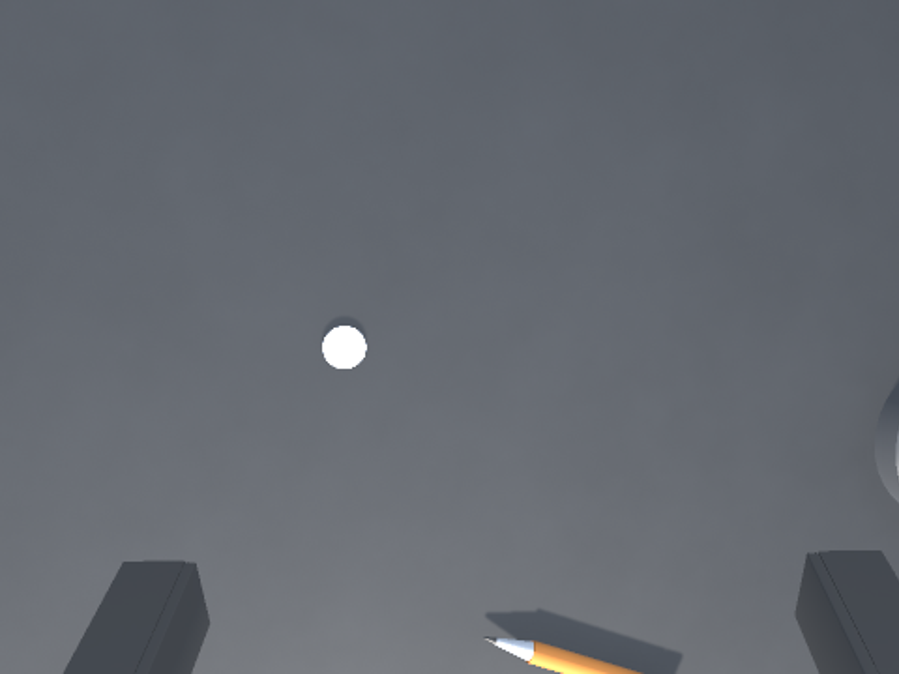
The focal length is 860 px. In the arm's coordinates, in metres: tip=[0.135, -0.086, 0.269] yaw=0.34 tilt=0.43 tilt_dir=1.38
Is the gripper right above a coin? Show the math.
Coin: pixel (343, 347)
Going straight down, the gripper lands at: (360, 347)
Offset right in the picture: about -0.008 m
Offset up in the picture: about 0.001 m
Picture right, in the arm's axes = (cos(yaw), sin(yaw)) = (cos(0.34), sin(0.34)) = (0.943, 0.333)
Picture up, in the arm's axes = (-sin(yaw), cos(yaw)) = (-0.333, 0.943)
Move = offset right * picture right + offset up * picture up = -0.008 * (0.943, 0.333) + 0.001 * (-0.333, 0.943) = (-0.008, -0.002) m
New position = tip + move = (0.135, -0.086) + (-0.008, -0.002) = (0.127, -0.088) m
Length of the move = sqrt((-0.008)^2 + (-0.002)^2) = 0.008 m
Lined up (within 0.02 m)? 0.008 < 0.02, so yes
